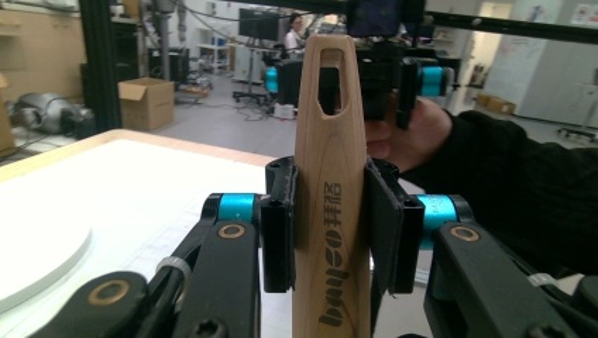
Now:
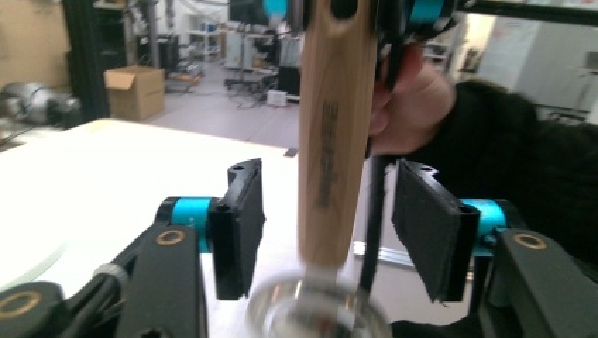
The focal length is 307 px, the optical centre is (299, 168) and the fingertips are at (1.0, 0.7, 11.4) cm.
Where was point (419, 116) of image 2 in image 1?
[421, 143]
